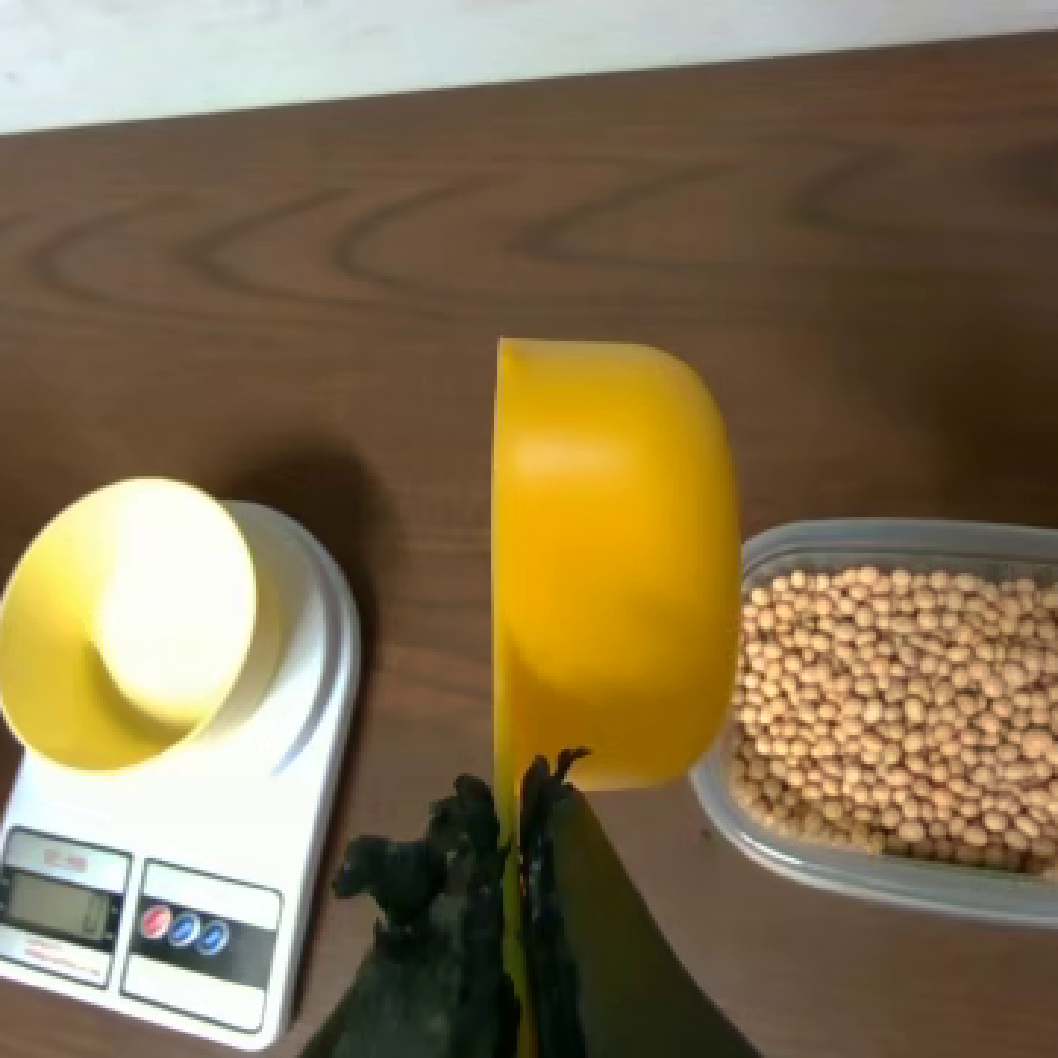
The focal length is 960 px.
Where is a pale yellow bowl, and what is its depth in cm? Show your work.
Pixel: (174, 645)
Edge pixels: (83, 497), (168, 751)
Span in the image = √((168 − 83)² + (751 − 497)²) = 268 px
Real span ≈ 11.2 cm
Distance from the camera = focal length × real span / span in the image = 960 × 11.2 / 268 = 40.1 cm
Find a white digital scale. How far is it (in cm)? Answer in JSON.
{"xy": [148, 897], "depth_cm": 40.0}
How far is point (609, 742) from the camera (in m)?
0.11
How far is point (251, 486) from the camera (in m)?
0.48
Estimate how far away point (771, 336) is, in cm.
43.3
